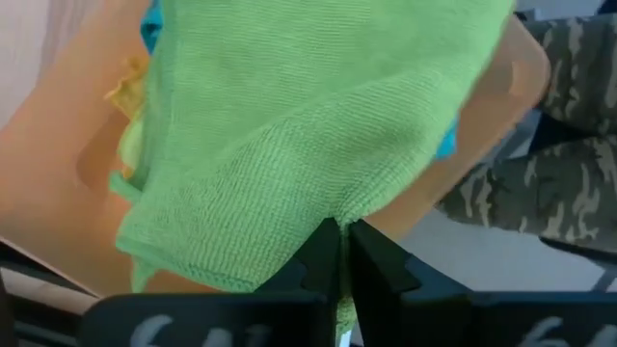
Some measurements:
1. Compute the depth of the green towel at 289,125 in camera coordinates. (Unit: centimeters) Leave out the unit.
11.5
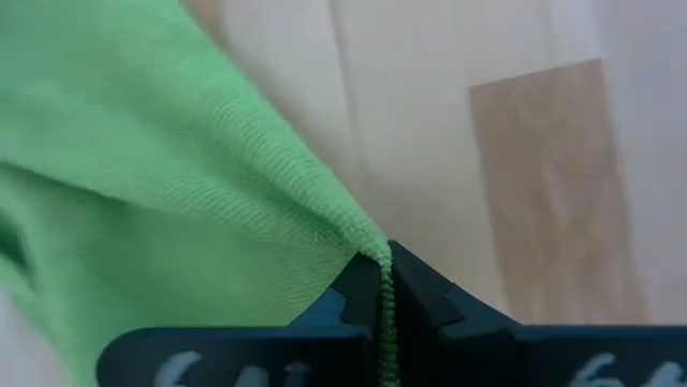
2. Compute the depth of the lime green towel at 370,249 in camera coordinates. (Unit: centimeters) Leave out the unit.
9.6
